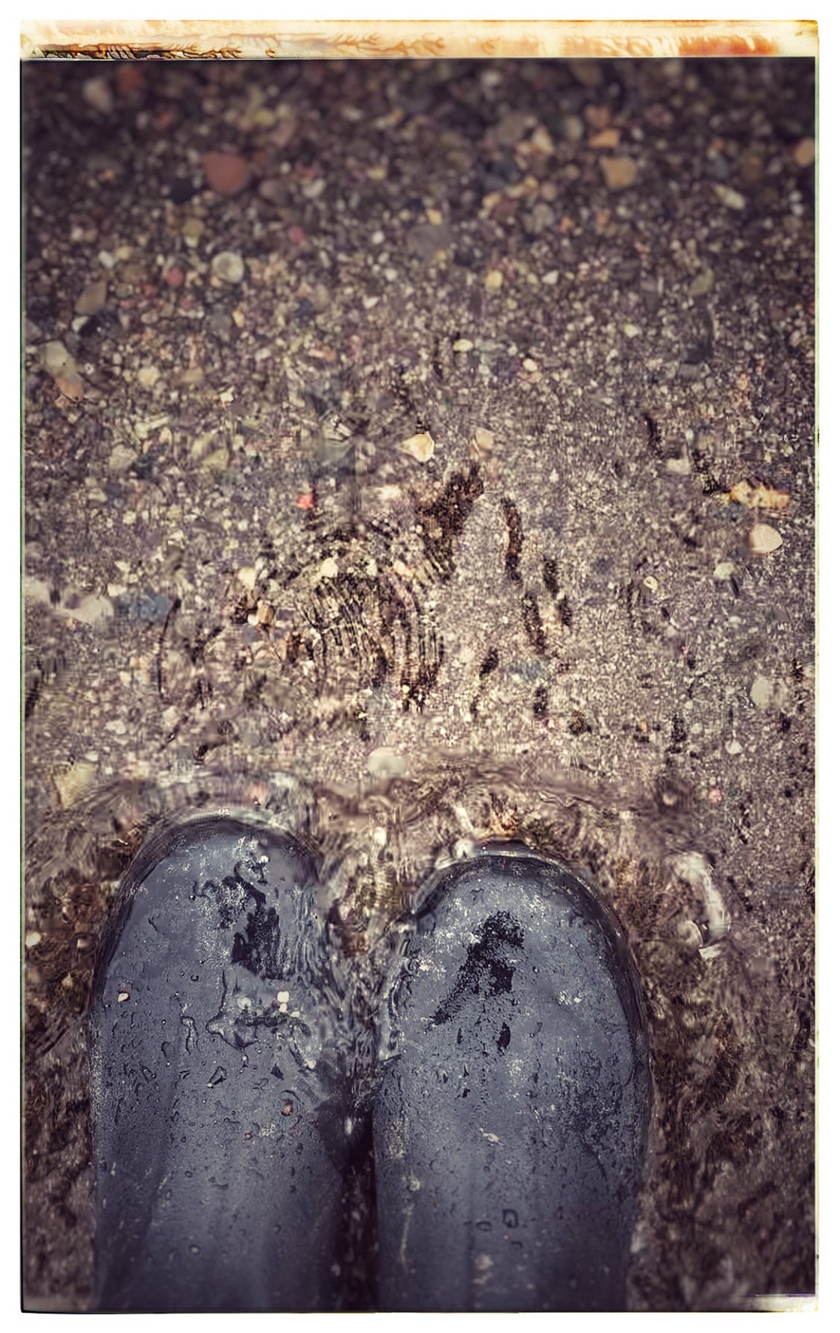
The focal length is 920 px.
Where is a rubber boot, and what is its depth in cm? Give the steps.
Location: (216, 1081)
Opposite edges: (216, 817), (216, 1309)
Apparent size = 1309 − 817 = 492 px
Real size ≈ 19.2 cm
Depth = focal length × real size ÷ apparent size = 920 × 19.2 ÷ 492 = 35.9 cm
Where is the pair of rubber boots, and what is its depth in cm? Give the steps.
Location: (310, 1068)
Opposite edges: (95, 1056), (646, 1120)
Apparent size = √((646 − 95)² + (1120 − 1056)²) = 555 px
Real size ≈ 21.7 cm
Depth = focal length × real size ÷ apparent size = 920 × 21.7 ÷ 555 = 36.0 cm
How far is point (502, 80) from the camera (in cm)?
35.1
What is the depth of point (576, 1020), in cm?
36.3
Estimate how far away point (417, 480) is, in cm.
36.5
